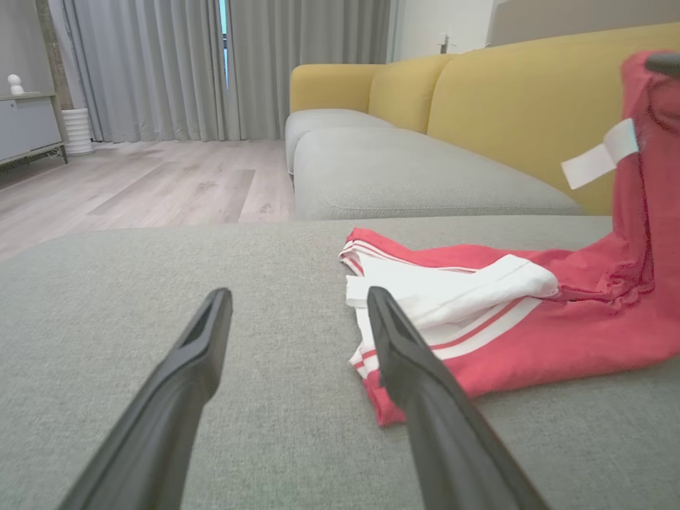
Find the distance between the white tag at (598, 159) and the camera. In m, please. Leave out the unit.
0.289
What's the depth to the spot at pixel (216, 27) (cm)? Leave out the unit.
313.7
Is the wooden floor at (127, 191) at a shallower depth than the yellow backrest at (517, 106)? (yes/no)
no
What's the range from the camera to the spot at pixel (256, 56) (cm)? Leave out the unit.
329.3
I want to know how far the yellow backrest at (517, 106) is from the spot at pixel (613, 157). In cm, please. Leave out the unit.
87.4
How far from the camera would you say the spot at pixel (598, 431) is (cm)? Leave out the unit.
20.1
